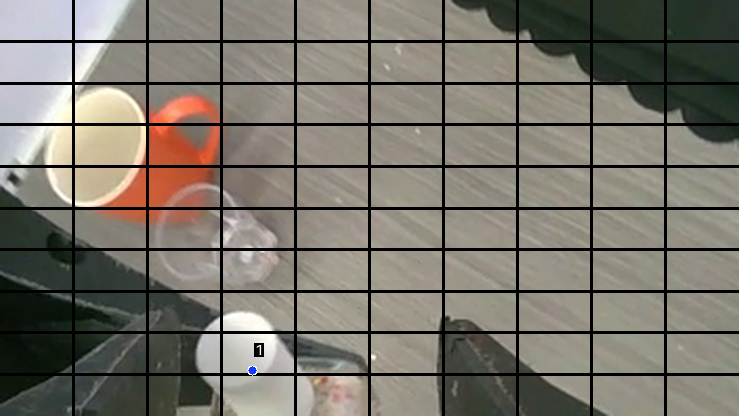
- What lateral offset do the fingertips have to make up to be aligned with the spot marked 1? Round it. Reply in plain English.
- Estimate: 1 cm left.
